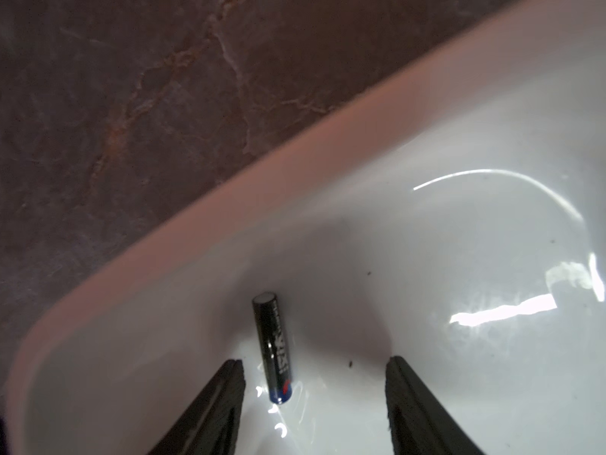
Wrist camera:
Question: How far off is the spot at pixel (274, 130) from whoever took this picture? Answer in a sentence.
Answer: Along the camera's viewing axis, the spot at pixel (274, 130) is 0.094 m out.

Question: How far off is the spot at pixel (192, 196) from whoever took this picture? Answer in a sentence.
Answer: Along the camera's viewing axis, the spot at pixel (192, 196) is 0.109 m out.

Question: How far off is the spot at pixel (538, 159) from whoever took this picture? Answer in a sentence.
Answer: Along the camera's viewing axis, the spot at pixel (538, 159) is 0.071 m out.

